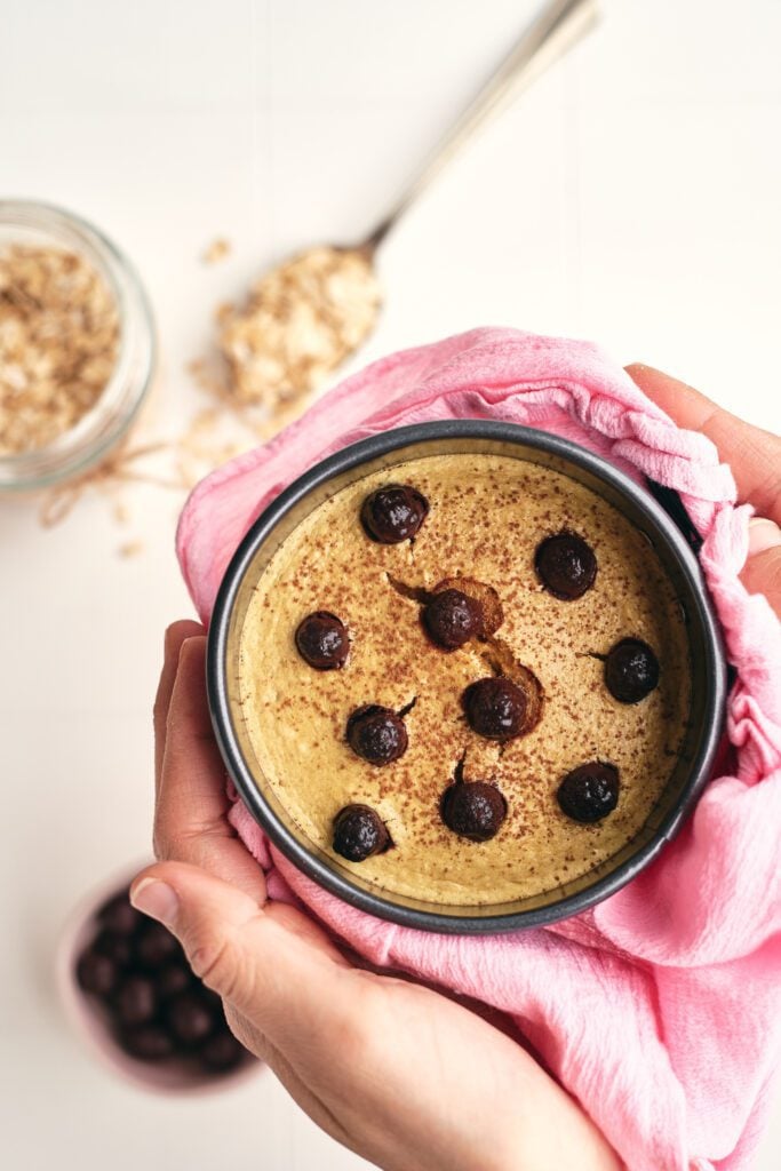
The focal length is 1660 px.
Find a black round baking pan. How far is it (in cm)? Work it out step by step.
Location: (536, 454)
Edge pixels: (255, 522), (684, 817)
Apparent size = sqrt((684 - 255)**2 + (817 - 522)**2) = 521 px
Physical size ~ 12.1 cm
Distance from the camera = focal length * physical size / apparent size = 1660 * 12.1 / 521 = 38.6 cm
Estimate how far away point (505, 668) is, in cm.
39.7
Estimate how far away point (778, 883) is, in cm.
38.8
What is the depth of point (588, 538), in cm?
39.6
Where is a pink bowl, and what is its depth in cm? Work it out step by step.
Location: (100, 1024)
Edge pixels: (66, 923), (180, 1091)
Apparent size = sqrt((180 - 66)**2 + (1091 - 923)**2) = 203 px
Physical size ~ 6.7 cm
Distance from the camera = focal length * physical size / apparent size = 1660 * 6.7 / 203 = 54.8 cm
